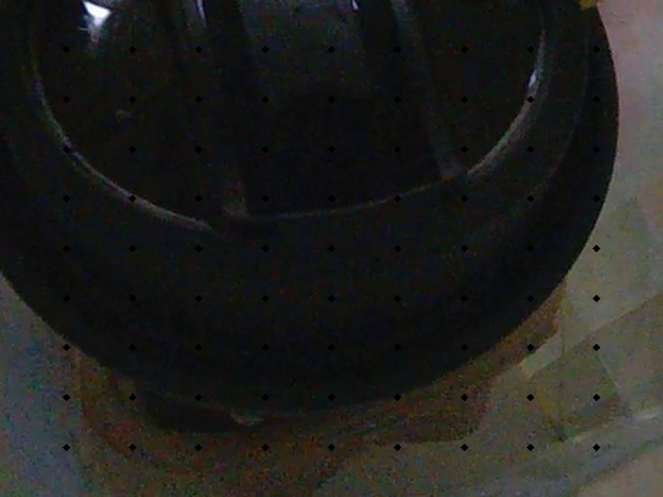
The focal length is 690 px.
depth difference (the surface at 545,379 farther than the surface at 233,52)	12.7 centimetres
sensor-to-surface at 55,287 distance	8.1 centimetres
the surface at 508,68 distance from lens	7.7 centimetres
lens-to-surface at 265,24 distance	7.5 centimetres
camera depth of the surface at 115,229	6.8 centimetres
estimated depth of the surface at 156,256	6.8 centimetres
